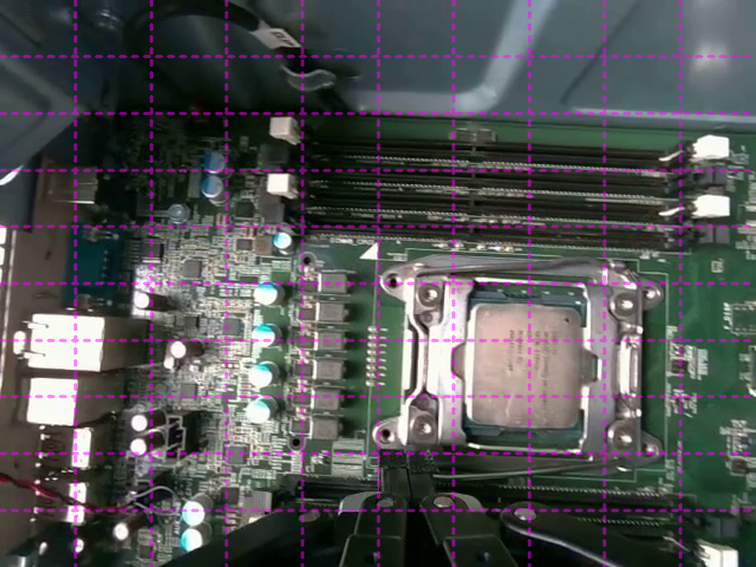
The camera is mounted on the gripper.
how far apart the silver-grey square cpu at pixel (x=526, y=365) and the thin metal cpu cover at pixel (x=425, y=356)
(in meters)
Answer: around 0.035 m
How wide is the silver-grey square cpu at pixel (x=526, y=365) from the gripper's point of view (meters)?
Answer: around 0.045 m
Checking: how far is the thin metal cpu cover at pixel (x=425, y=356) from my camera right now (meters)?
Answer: around 0.165 m
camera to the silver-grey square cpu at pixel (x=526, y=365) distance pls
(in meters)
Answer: around 0.162 m
